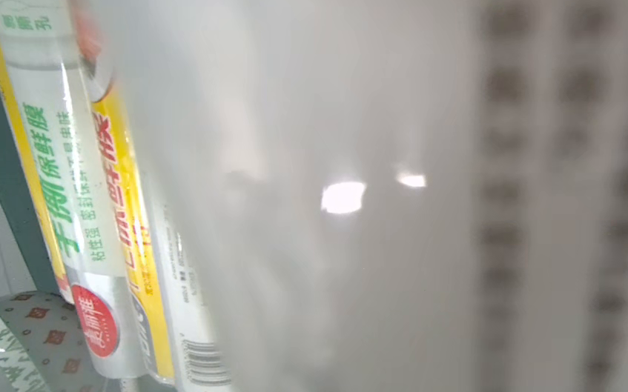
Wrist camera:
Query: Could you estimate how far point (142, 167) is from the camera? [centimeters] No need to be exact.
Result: 22 centimeters or so.
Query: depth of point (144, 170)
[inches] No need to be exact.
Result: I'd estimate 9 inches.
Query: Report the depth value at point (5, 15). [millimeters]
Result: Looks like 242 millimeters.
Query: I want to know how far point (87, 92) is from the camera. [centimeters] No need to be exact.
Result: Somewhere near 24 centimeters.
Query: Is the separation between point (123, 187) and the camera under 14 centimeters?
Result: no
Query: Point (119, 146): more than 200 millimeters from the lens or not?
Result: yes
